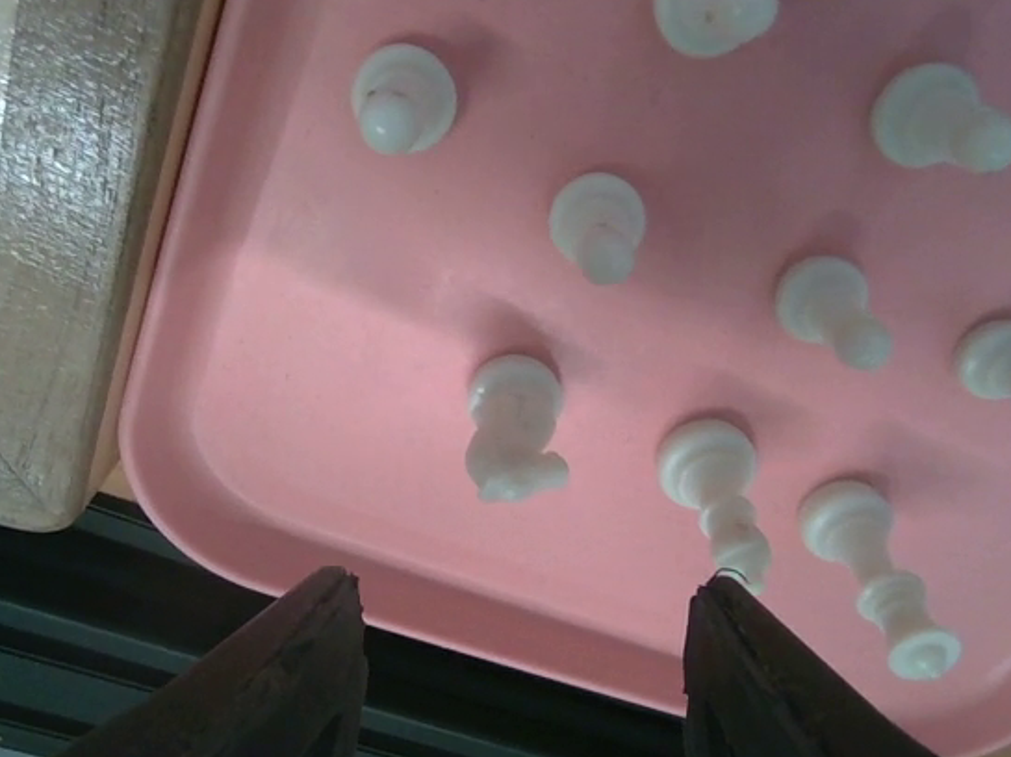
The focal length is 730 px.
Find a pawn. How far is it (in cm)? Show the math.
Position in the image: (934, 121)
Edges: (945, 162), (951, 66)
Size in pixels = √((951 − 945)² + (162 − 66)²) = 96 px
True size ≈ 1.5 cm
Depth = focal length × true size / size in pixels = 730 × 1.5 / 96 = 11.4 cm
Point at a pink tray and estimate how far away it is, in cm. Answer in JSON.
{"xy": [340, 282], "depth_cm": 12.8}
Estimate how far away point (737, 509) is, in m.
0.13
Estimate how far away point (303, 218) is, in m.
0.12
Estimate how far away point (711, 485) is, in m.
0.14
